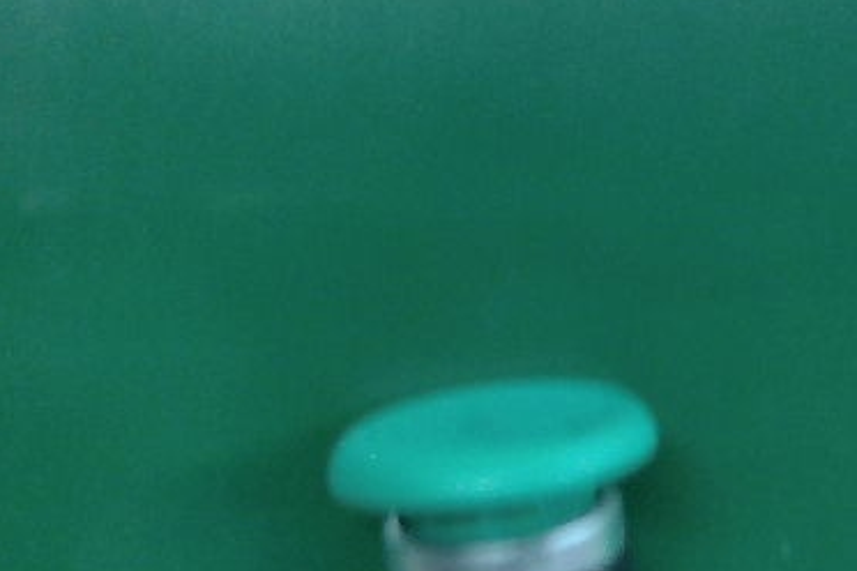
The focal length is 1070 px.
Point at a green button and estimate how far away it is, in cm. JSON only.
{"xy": [507, 459], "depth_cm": 12.2}
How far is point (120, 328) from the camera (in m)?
0.132
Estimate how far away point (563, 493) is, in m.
0.123
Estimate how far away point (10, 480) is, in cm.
13.3
